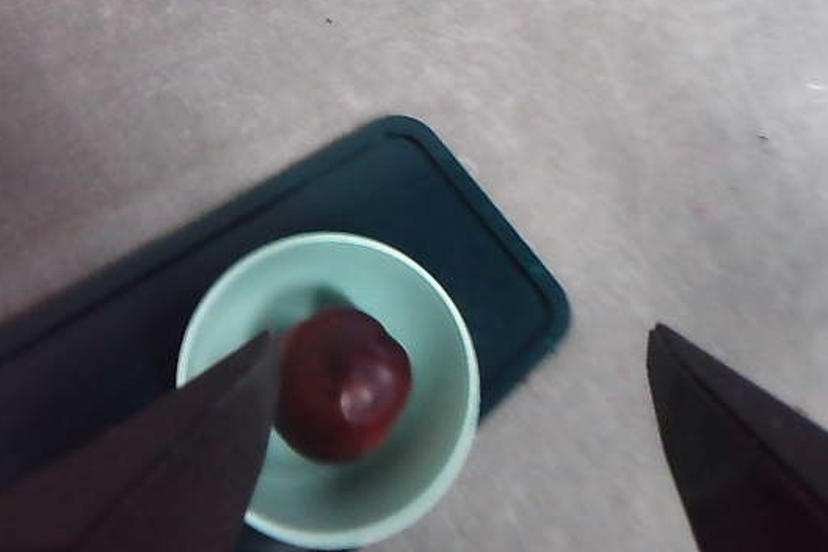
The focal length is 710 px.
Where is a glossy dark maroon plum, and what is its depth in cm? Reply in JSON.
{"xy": [345, 372], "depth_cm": 29.1}
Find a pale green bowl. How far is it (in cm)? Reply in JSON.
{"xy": [309, 505], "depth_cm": 28.9}
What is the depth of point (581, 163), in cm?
46.5
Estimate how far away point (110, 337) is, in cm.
31.6
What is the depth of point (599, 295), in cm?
42.3
